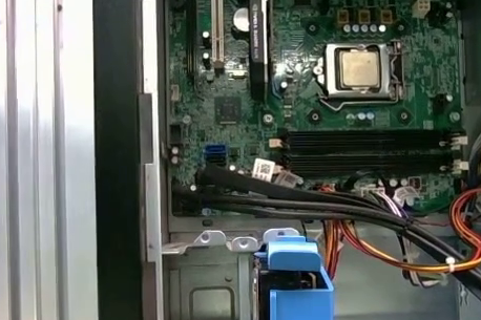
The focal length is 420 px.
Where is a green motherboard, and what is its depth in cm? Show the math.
Location: (351, 89)
Opposite edges: (169, 87), (460, 87)
Size in pixels = 460 - 169 = 291 px
Real size ~ 24.2 cm
Distance from the camera = focal length * real size / size in pixels = 420 * 24.2 / 291 = 34.9 cm
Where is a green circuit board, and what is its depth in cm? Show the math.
Location: (322, 3)
Opposite edges: (170, 75), (459, 72)
Size in pixels = sqrt((459 - 170)**2 + (75 - 72)**2) = 289 px
Real size ~ 24.2 cm
Distance from the camera = focal length * real size / size in pixels = 420 * 24.2 / 289 = 35.2 cm
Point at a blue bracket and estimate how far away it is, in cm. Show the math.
Location: (301, 313)
Opposite edges: (270, 305), (333, 302)
Size in pixels = sqrt((333 - 270)**2 + (305 - 302)**2) = 63 px
Real size ~ 1.9 cm
Distance from the camera = focal length * real size / size in pixels = 420 * 1.9 / 63 = 12.7 cm
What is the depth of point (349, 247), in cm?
35.7
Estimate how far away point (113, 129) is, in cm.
18.1
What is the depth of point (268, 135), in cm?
33.8
